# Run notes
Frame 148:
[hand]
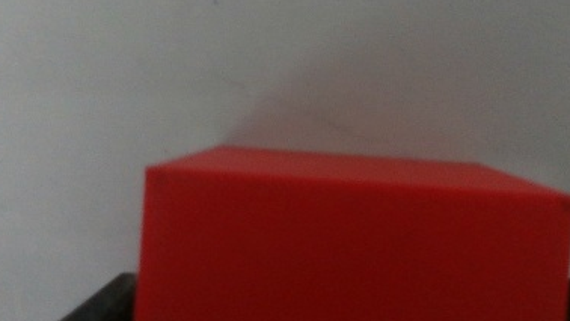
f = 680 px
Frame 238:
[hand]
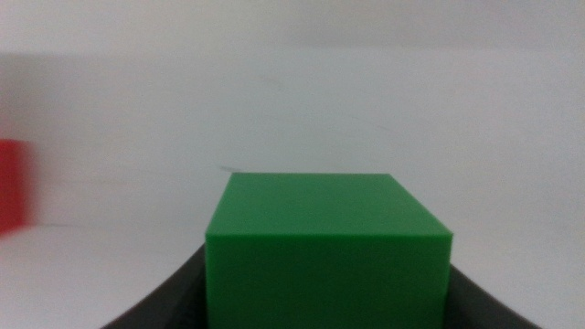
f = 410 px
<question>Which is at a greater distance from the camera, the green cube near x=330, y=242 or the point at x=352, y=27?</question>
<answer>The point at x=352, y=27.</answer>
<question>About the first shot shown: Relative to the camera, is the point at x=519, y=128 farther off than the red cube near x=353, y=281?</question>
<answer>Yes.</answer>
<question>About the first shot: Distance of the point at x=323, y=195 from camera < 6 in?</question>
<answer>Yes.</answer>
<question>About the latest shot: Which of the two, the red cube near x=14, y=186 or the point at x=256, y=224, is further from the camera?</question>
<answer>The red cube near x=14, y=186.</answer>
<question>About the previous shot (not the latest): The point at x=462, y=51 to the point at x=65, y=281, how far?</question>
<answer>3.7 in.</answer>
